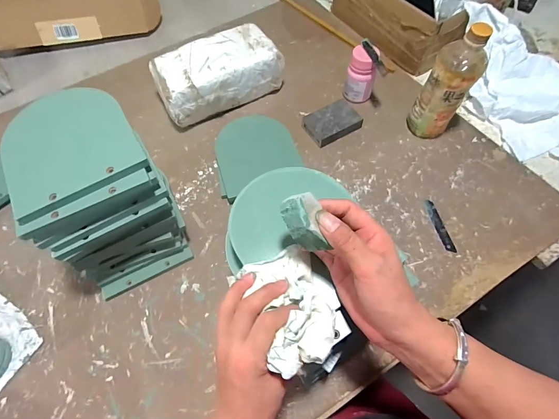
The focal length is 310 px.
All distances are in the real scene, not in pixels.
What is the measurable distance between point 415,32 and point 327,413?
0.738 m

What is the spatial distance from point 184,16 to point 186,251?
685 mm

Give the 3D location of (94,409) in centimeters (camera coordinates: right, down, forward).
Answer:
(-25.2, 27.2, 41.8)

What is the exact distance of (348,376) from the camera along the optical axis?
432 millimetres

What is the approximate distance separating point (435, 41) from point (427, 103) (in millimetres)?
199

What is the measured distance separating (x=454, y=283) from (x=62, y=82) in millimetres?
933

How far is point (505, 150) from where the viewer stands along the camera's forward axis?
622 mm

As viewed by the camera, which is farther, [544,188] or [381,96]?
[381,96]

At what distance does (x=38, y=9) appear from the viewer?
73.2 cm

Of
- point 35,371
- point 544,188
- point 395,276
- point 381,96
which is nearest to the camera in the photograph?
point 395,276

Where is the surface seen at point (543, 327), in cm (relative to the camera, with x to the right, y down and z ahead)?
(116.5, 52.2, 142.1)

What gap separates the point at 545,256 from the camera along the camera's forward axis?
1.722ft

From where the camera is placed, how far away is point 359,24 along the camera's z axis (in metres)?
0.786

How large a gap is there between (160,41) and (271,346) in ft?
2.681

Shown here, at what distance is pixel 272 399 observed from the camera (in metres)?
0.273

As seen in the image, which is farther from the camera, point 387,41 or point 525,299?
point 525,299

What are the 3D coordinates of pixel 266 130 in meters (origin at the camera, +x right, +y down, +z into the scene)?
(-0.026, -0.151, 0.593)

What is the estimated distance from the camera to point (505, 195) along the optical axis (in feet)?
1.866

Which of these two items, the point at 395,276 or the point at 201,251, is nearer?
the point at 395,276

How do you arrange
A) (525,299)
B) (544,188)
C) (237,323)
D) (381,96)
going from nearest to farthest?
(237,323) < (544,188) < (381,96) < (525,299)

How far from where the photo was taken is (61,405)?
424mm

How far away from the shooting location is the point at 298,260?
1.051 ft
